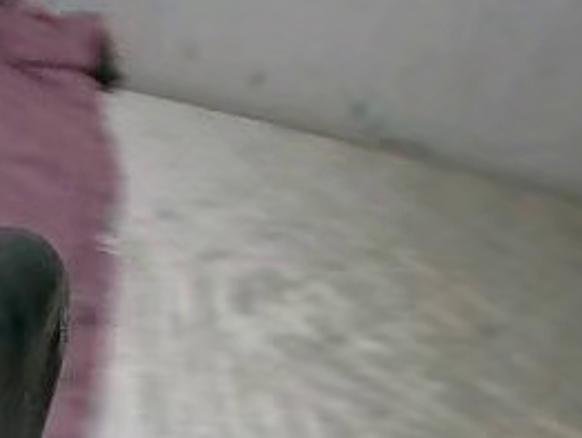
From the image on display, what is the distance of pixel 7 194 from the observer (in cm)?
89.5

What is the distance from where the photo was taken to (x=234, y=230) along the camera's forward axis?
1.050 metres

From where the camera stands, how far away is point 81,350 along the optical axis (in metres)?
0.734

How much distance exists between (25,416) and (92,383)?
64.0 centimetres

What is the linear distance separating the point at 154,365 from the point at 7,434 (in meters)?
0.701

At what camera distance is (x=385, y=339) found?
0.927 metres

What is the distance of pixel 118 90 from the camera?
134.5 centimetres

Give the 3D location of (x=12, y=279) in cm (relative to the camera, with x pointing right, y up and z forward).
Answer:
(-2.7, -0.6, 8.6)

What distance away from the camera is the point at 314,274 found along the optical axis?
100.8 centimetres

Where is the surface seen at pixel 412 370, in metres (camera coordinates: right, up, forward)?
(0.119, -0.149, 0.889)

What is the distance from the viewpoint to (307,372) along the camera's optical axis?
82.9 centimetres

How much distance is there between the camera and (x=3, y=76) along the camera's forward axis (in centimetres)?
113.5

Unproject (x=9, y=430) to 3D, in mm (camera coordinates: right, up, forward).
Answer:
(-25, -19, 81)

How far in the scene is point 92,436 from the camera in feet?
2.180
